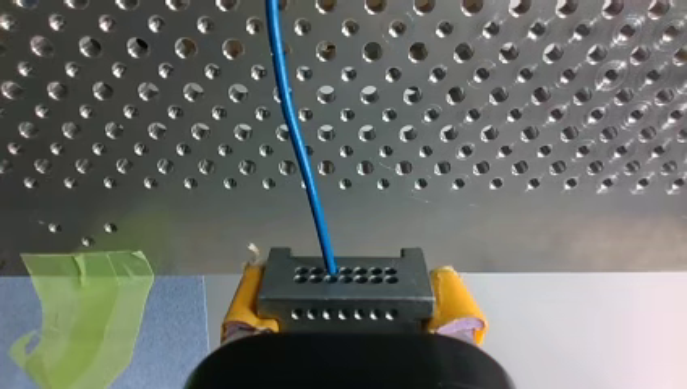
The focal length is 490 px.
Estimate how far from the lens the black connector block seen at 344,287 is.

5 in.

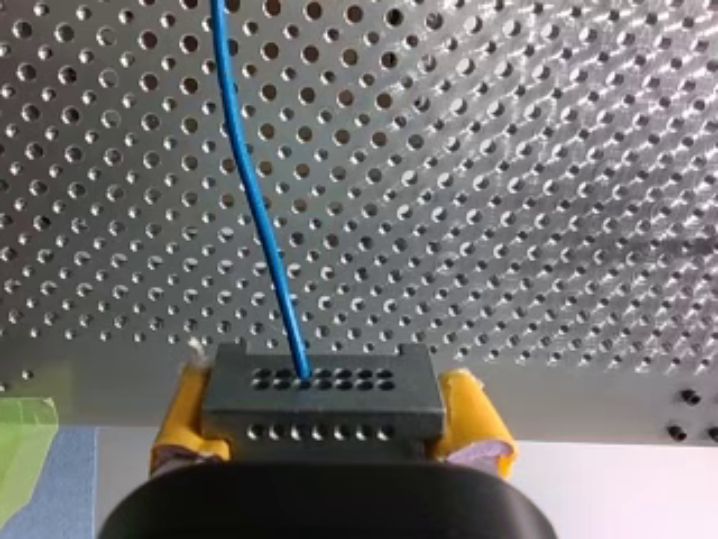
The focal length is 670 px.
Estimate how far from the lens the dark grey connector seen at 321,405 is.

5 in.

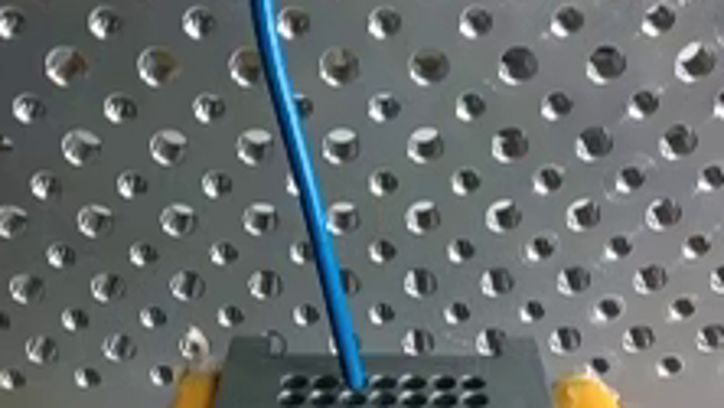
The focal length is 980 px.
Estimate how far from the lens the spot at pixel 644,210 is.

10 in.

